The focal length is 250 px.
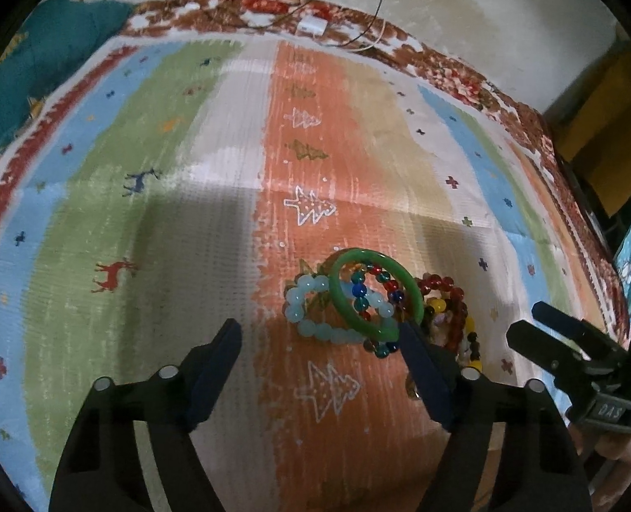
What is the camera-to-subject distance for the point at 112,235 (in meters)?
0.138

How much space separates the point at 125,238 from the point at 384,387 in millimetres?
206

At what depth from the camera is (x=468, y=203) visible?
0.278 m

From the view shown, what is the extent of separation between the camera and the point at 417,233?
0.224 meters

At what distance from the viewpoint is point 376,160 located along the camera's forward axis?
259mm

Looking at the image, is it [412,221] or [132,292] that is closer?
[132,292]

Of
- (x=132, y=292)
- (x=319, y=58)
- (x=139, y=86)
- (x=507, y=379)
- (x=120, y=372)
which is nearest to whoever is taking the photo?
(x=120, y=372)

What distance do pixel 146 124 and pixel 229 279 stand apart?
0.196 meters

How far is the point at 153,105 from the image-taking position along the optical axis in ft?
0.681

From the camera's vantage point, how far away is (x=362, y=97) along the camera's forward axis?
1.082 feet

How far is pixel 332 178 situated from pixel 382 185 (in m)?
0.055

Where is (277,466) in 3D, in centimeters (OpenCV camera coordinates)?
(-2.2, 12.0, 10.6)

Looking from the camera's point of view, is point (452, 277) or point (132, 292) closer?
point (132, 292)

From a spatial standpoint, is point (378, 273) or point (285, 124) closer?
point (378, 273)

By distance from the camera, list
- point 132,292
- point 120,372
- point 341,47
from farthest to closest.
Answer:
point 341,47
point 132,292
point 120,372

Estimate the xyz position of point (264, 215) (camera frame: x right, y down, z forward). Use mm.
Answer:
(-38, -30, 184)

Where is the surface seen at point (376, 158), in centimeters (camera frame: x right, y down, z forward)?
(6.7, -10.9, 26.1)

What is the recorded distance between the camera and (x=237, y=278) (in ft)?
0.513

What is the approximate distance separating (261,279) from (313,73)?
342 millimetres

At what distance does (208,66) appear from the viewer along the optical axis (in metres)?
0.268

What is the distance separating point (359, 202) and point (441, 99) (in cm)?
49.3

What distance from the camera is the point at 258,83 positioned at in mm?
272

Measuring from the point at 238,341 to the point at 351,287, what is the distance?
8.7 cm
